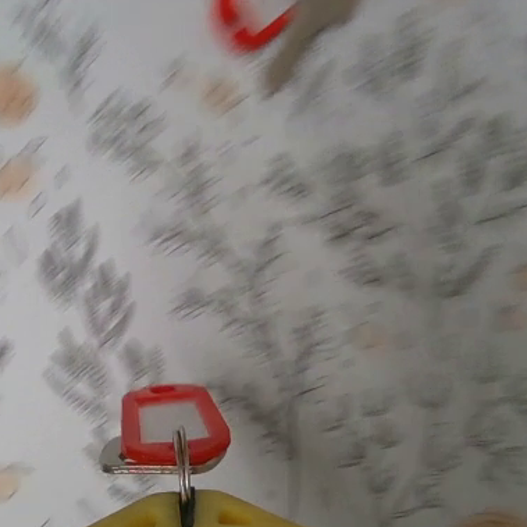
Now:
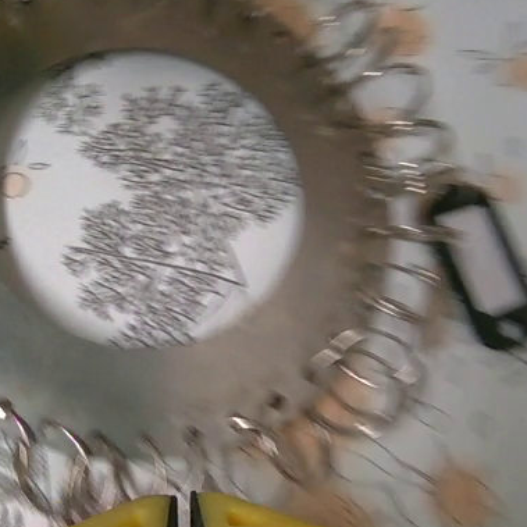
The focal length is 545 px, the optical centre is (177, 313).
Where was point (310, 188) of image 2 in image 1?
out of view
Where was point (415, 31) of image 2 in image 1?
out of view
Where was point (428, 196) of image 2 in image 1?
out of view
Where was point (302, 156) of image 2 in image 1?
out of view
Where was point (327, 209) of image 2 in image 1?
out of view
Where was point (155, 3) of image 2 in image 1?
out of view
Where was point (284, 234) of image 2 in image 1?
out of view
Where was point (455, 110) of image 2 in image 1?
out of view
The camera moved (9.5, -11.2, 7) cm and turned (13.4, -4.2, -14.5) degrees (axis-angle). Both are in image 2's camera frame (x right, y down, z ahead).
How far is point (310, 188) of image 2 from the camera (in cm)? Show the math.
In image 1: out of view, so can't triangulate
Depth ≈ 15.4 cm
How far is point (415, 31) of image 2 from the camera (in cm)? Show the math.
In image 1: out of view, so can't triangulate
Depth ≈ 16.8 cm
